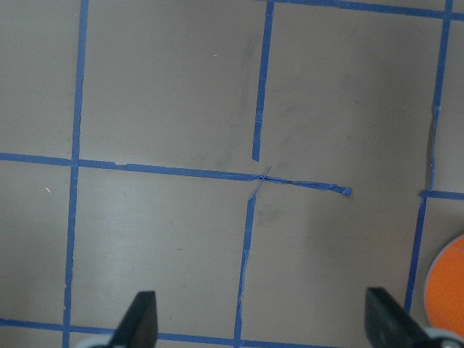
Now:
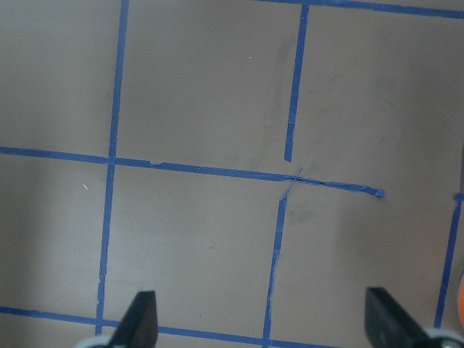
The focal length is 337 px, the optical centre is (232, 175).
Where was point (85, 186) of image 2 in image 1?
[47, 189]
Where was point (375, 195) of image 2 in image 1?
[343, 193]
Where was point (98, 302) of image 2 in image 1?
[65, 308]
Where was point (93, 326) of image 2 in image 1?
[61, 333]
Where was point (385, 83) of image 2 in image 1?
[351, 81]
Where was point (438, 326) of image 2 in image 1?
hidden
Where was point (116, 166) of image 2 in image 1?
[79, 168]
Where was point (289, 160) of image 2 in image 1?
[257, 159]
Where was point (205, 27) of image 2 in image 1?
[169, 24]
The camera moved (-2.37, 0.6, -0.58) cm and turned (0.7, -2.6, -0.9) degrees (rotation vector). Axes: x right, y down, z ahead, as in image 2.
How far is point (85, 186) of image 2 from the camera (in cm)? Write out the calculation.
In image 1: (47, 189)
Lens distortion: small
Corrected for the turn = (47, 189) rotated by (-0.7, 2.6, 0.9) degrees = (66, 190)
Parallax in x = 66 - 85 = -19 px
Pixels from centre = 66 - 232 = -166 px
Depth = (focal length * move right - pixels from centre * move ahead) / parallax = (337 * (-2.37) - (-166) * (-0.58)) / (-19) = (-798.69 - 96.28) / (-19) = -894.97 / (-19) = 47.1 cm
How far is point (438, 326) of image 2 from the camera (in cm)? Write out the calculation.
In image 1: hidden, so can't triangulate
Depth ~ 47.0 cm
